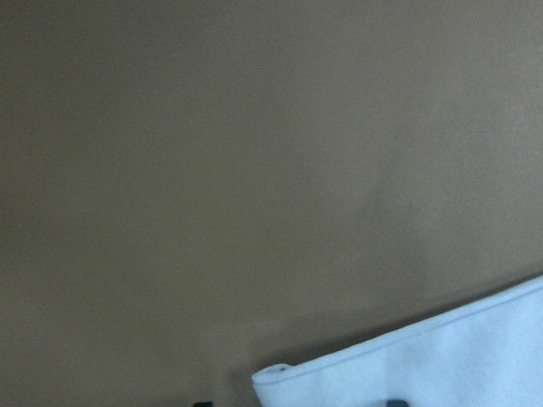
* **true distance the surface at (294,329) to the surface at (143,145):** 9.3 centimetres.
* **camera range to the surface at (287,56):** 15.4 centimetres.
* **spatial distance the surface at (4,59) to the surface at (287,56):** 10.6 centimetres.
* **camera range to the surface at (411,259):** 15.9 centimetres.
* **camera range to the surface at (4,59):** 14.7 centimetres.
